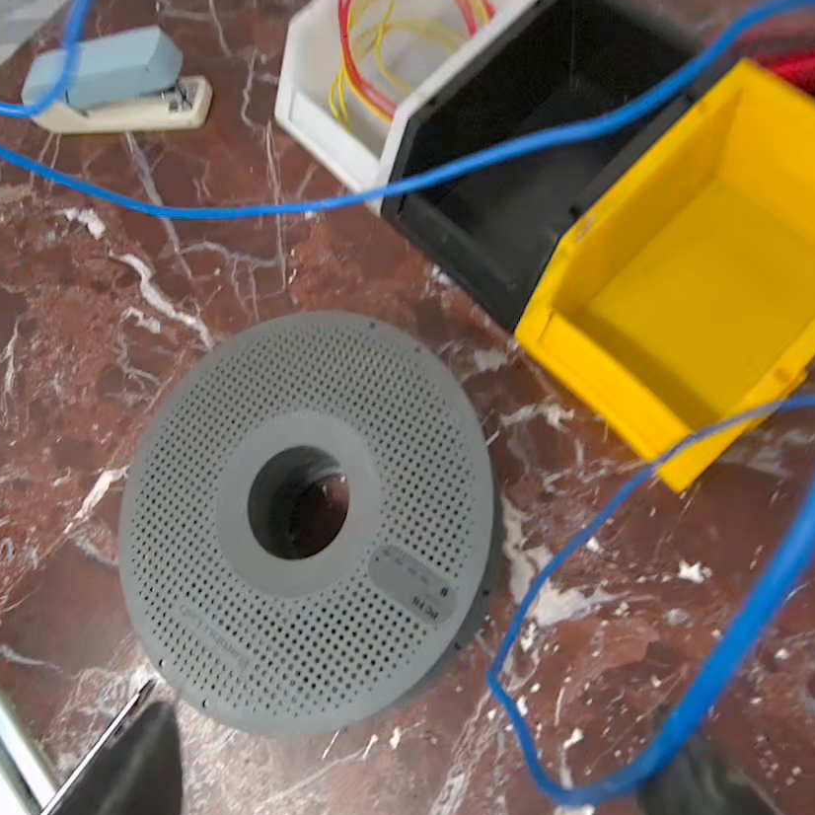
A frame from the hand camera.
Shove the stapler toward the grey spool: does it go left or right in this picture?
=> right
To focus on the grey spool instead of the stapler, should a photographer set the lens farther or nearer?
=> nearer
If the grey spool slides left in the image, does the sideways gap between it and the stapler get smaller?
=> yes
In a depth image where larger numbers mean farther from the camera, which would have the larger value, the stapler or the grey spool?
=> the stapler
